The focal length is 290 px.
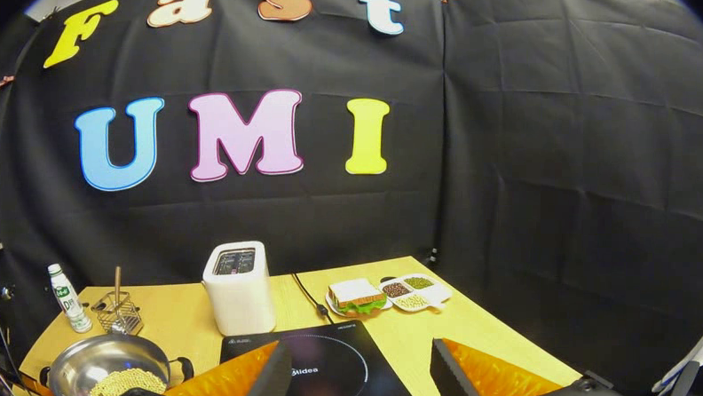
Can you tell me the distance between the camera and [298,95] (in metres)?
0.871

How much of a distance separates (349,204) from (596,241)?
861 mm

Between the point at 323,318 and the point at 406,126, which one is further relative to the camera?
the point at 406,126

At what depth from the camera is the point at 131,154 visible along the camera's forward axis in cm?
69.7

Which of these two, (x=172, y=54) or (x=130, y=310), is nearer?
(x=130, y=310)

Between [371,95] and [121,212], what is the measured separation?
3.206 feet

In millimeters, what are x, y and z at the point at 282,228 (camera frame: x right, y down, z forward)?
(-233, 115, 938)

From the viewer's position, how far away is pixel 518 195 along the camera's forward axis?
33.83 inches

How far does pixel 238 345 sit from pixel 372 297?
314 millimetres

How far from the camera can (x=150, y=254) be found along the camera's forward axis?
771mm

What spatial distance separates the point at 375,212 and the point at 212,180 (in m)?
0.592

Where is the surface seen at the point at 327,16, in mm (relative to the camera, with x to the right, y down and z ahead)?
(-88, -751, 833)

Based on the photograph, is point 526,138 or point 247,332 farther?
point 526,138

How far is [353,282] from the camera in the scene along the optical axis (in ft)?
2.233

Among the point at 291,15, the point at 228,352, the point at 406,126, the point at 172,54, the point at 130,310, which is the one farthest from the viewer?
the point at 406,126

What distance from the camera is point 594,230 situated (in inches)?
24.72

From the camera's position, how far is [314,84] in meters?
0.881

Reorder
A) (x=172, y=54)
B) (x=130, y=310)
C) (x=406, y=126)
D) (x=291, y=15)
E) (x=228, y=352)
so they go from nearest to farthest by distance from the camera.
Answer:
1. (x=228, y=352)
2. (x=130, y=310)
3. (x=172, y=54)
4. (x=291, y=15)
5. (x=406, y=126)

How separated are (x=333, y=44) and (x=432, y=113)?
496 millimetres

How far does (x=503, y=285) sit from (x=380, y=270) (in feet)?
1.657

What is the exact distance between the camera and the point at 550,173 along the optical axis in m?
0.751

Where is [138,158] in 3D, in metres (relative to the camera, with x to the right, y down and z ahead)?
(-0.674, -0.158, 0.710)

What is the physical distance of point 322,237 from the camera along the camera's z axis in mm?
999
